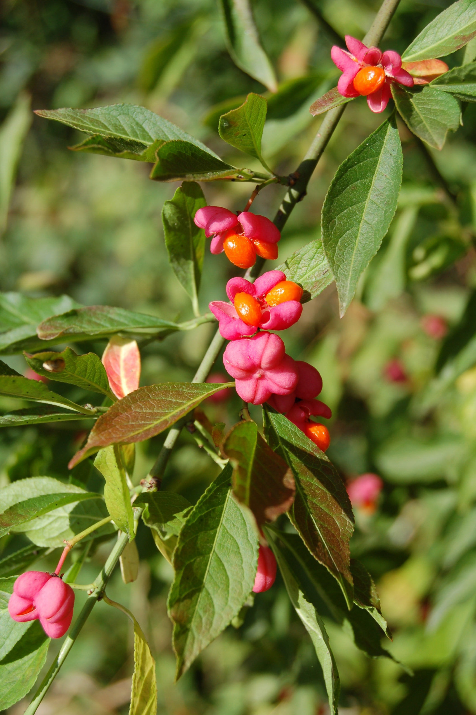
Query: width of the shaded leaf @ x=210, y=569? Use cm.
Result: My estimate is 1.6 centimetres.
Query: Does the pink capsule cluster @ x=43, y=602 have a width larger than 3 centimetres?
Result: nope
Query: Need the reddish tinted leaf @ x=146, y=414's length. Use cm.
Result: Roughly 3.5 centimetres at its longest.
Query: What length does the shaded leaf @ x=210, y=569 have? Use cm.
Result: Probably 4.1 centimetres.
